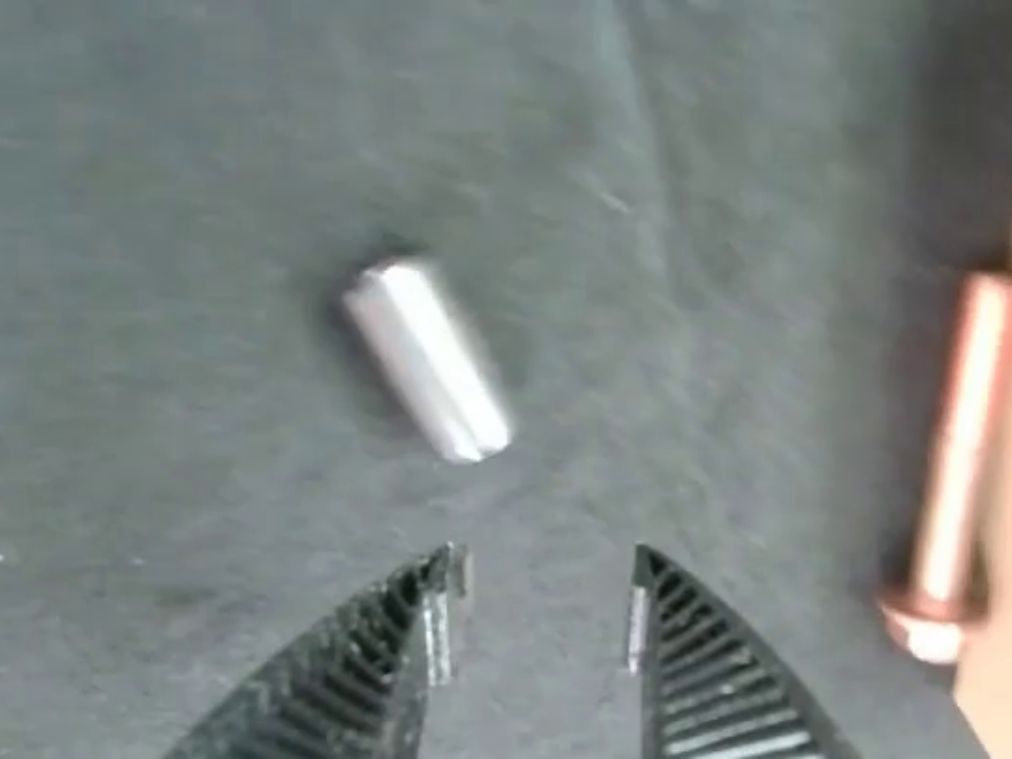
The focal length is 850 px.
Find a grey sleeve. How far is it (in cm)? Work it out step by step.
Pixel: (429, 357)
Opposite edges: (376, 265), (489, 456)
Size in the image = sqrt((489 - 376)**2 + (456 - 265)**2) = 222 px
True size ~ 4.8 cm
Depth = focal length * true size / size in the image = 850 * 4.8 / 222 = 18.4 cm
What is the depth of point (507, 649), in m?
0.209
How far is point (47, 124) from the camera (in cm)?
15.6
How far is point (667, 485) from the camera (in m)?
0.197
